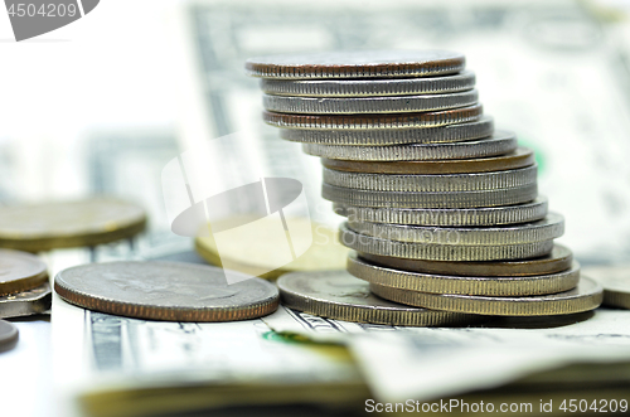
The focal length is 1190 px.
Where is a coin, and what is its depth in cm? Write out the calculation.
Position in the image: (500, 304)
Opposite edges: (372, 291), (599, 301)
Size in the image = sqrt((599 - 372)^2 + (301 - 291)^2) = 227 px
Actual size: about 2.5 cm
Distance from the camera = focal length * actual size / size in the image = 1190 * 2.5 / 227 = 13.1 cm
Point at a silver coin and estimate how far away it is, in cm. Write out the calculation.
Position in the image: (358, 63)
Opposite edges: (245, 66), (464, 61)
Size in the image = sqrt((464 - 245)^2 + (66 - 61)^2) = 219 px
Actual size: about 2.3 cm
Distance from the camera = focal length * actual size / size in the image = 1190 * 2.3 / 219 = 12.5 cm
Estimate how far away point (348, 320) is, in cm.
13.4
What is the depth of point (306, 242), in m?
0.163
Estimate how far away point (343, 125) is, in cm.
12.7
